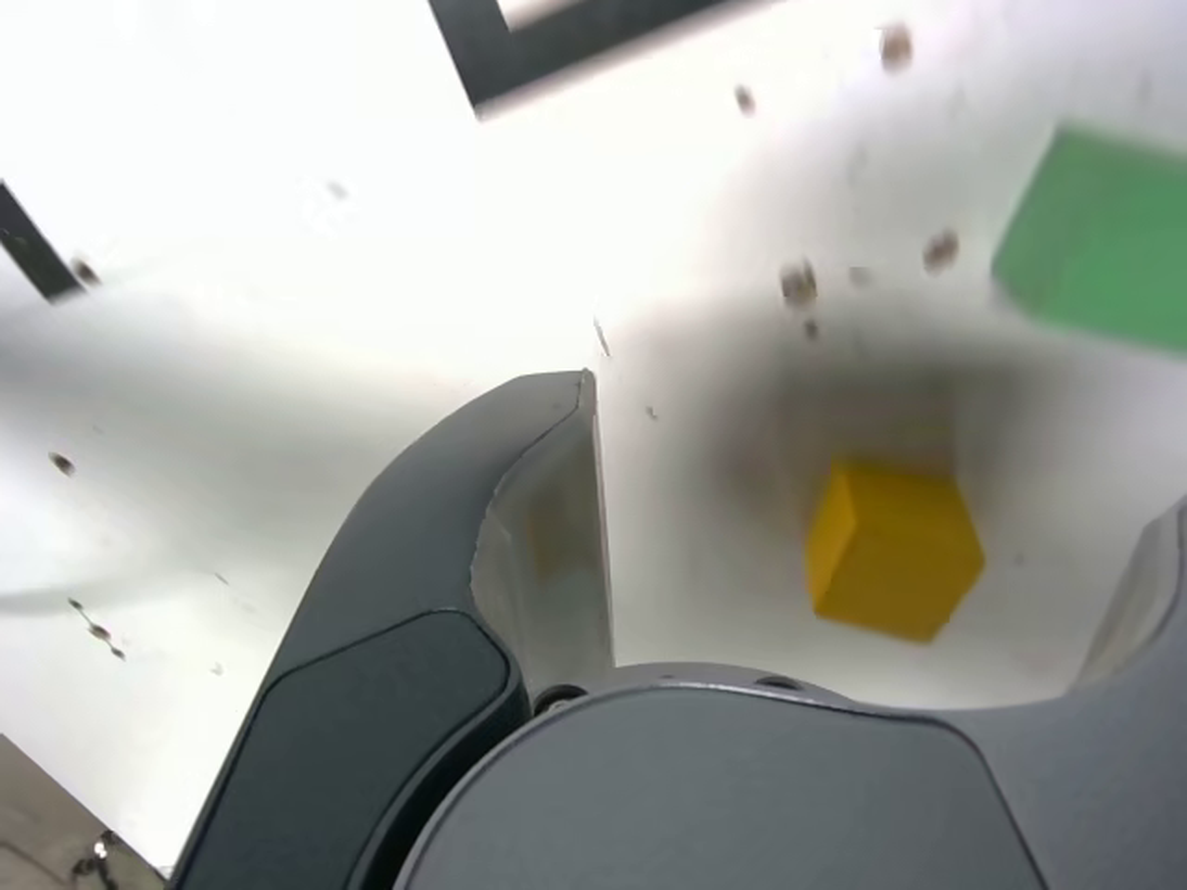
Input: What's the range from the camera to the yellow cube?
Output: 0.22 m
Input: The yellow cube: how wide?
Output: 0.06 m
